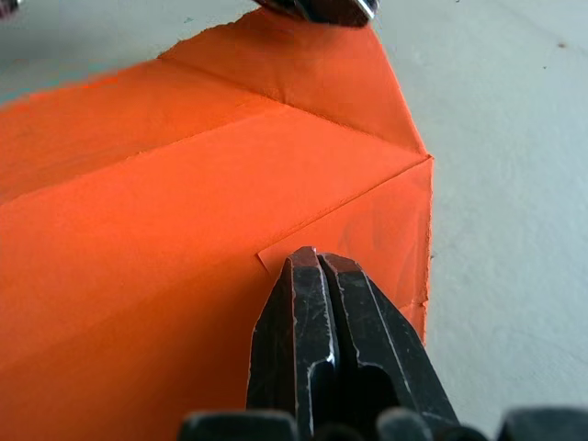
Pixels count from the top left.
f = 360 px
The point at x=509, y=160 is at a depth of 13cm.
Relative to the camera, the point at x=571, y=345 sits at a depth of 10cm.
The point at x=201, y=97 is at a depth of 14cm.
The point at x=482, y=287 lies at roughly 11cm from the camera.
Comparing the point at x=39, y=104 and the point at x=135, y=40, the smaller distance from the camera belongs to the point at x=39, y=104.
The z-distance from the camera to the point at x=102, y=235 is 10cm.
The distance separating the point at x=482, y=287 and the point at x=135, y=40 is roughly 17cm.
